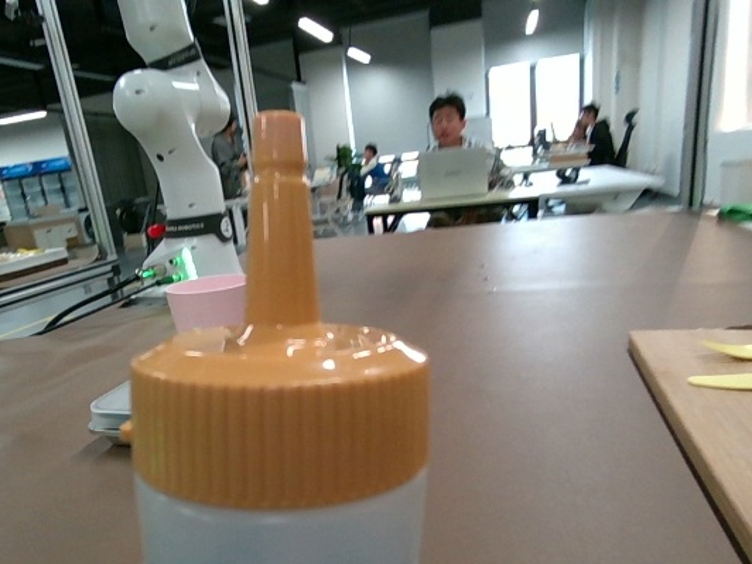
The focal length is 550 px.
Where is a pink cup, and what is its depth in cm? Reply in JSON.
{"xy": [211, 300], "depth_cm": 44.1}
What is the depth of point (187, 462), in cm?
8.2
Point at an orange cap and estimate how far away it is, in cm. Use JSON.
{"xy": [283, 410], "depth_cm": 7.9}
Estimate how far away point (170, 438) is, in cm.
8.3
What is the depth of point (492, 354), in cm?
57.7
